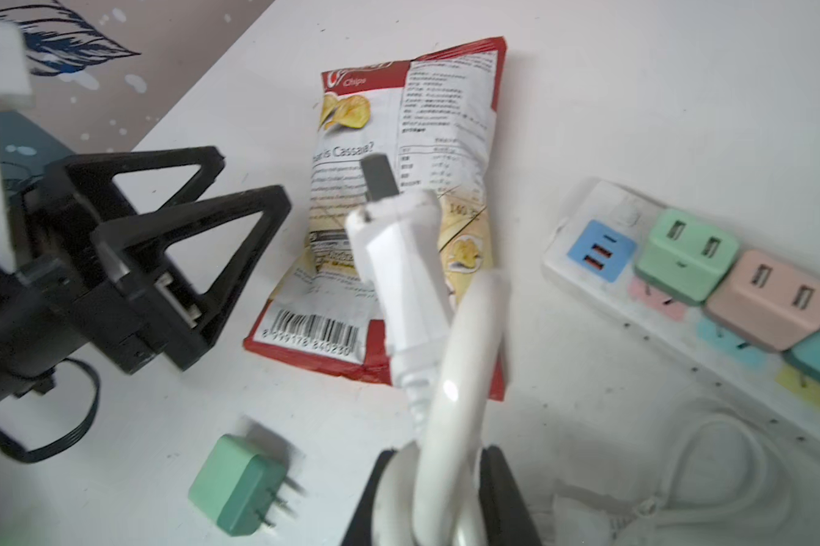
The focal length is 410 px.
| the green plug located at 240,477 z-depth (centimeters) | 25.8 |
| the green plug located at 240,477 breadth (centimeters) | 5.0 |
